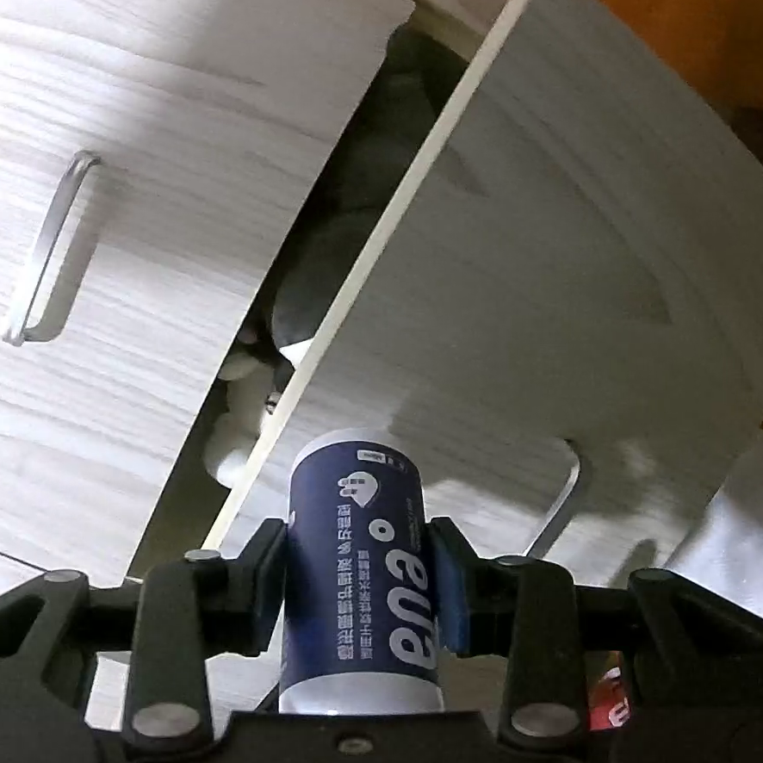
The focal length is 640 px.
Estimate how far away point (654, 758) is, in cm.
4.6
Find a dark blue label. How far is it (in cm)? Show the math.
Pixel: (360, 574)
Endpoints: (287, 566), (429, 562)
Size in the image = sqrt((429 - 287)^2 + (566 - 562)^2) = 142 px
Real size: about 2.7 cm
Distance = focal length * real size / size in the image = 640 * 2.7 / 142 = 12.2 cm
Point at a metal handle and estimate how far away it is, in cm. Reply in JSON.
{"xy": [30, 283], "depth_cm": 28.6}
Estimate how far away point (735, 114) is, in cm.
30.6
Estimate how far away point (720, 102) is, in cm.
30.0
